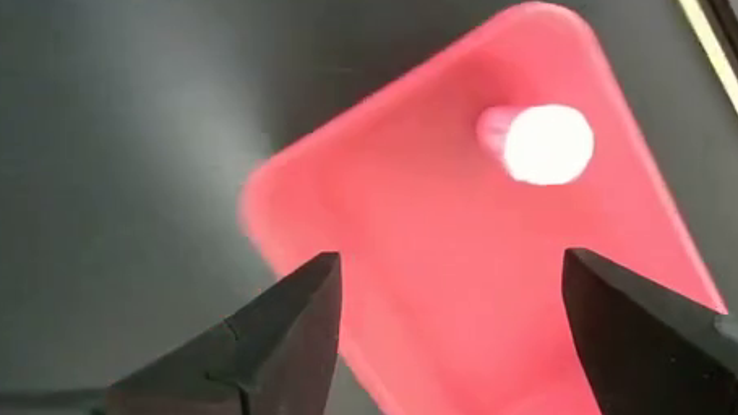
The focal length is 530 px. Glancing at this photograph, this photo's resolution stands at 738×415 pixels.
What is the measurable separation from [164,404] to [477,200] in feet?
0.667

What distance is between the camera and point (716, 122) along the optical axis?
0.233 metres

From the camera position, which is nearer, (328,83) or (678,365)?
(678,365)

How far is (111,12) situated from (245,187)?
0.090 m

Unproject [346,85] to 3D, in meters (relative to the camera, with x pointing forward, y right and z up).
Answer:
(0.229, -0.009, 0.053)

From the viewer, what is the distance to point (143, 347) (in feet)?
0.838

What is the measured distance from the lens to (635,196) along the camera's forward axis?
0.187 m

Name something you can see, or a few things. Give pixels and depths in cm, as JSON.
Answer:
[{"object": "bin", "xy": [383, 273], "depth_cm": 24.7}]

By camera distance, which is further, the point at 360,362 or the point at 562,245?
the point at 562,245

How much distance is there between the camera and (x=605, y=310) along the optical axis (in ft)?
0.276

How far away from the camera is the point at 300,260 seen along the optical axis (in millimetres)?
205

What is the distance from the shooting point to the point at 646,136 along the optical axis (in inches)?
9.25

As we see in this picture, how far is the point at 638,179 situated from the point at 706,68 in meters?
0.095

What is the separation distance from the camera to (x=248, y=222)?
0.798ft

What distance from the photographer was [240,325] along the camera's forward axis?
0.250ft

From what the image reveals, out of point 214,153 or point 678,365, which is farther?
point 214,153

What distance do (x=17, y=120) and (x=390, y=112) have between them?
15.7 centimetres

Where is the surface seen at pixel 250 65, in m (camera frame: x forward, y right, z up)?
(0.227, -0.050, 0.061)
